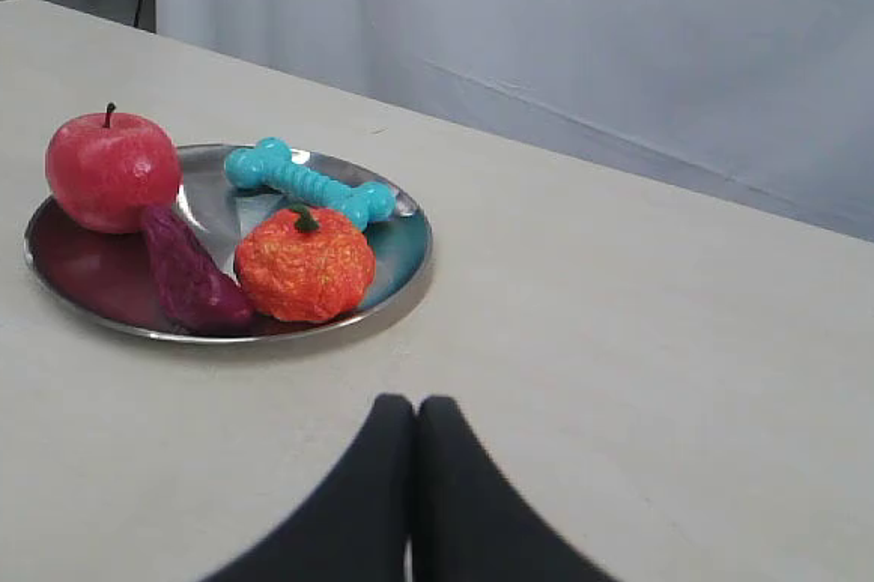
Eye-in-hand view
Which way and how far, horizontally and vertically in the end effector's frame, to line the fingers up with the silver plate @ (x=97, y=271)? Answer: It's 7.2 in to the left and 3.6 in down.
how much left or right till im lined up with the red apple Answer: For the red apple: 6.9 in to the left.
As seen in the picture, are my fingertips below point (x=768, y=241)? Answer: Yes.
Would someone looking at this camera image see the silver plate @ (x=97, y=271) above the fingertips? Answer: Yes.
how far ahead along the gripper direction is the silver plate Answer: The silver plate: 12.9 in.
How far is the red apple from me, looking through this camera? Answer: That's 18.2 in.
